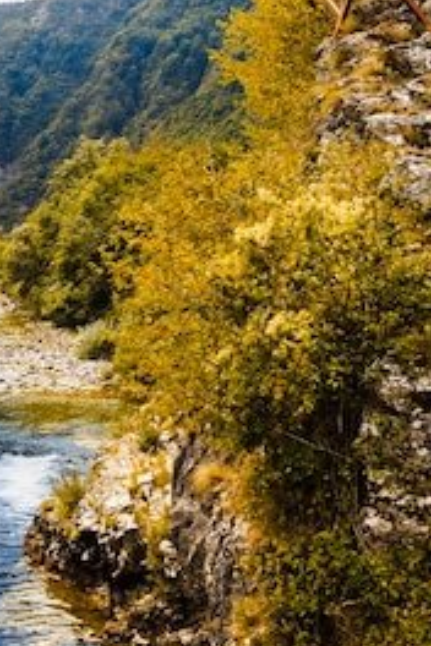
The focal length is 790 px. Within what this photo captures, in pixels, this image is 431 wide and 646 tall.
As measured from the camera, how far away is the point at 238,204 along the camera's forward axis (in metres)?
16.6

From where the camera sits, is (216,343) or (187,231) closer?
(216,343)

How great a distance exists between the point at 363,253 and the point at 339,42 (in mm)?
11816

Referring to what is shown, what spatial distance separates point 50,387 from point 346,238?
112ft

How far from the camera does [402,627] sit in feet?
35.8

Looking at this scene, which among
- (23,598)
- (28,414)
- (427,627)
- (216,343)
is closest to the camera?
(427,627)

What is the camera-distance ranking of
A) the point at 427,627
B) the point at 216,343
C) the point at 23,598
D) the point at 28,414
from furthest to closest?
1. the point at 28,414
2. the point at 23,598
3. the point at 216,343
4. the point at 427,627

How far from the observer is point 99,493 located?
73.4 feet

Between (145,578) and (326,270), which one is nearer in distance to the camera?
(326,270)

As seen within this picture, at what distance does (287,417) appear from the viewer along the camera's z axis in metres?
12.8

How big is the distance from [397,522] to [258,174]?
343 inches

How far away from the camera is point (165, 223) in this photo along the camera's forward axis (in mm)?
17339

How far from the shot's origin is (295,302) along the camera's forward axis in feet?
41.7

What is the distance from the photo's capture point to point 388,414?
40.2ft

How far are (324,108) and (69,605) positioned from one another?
13658 mm

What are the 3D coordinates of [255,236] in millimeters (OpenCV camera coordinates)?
(669, -1474, 12994)

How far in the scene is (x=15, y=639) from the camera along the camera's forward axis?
18447 millimetres

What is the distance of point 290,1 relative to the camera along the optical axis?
28.1 meters

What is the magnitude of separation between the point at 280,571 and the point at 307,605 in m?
0.82

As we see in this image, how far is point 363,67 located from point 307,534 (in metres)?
12.7

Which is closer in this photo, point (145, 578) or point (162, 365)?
point (162, 365)

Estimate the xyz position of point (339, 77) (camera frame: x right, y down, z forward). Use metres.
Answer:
(3.38, -6.73, 20.83)

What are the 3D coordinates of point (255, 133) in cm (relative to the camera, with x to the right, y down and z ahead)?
(149, -703, 2838)
